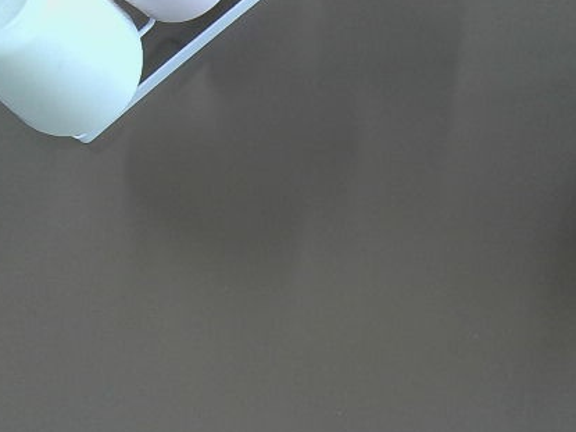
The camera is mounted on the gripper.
point x=258, y=372 depth (from camera)	392mm
point x=573, y=99 depth value	398mm
point x=258, y=372 ↔ point x=120, y=392 distance	88mm
point x=193, y=218 vs point x=79, y=127 nearer	point x=79, y=127
point x=93, y=170 distance from viewpoint	413mm
range point x=93, y=170 to point x=573, y=99	300mm
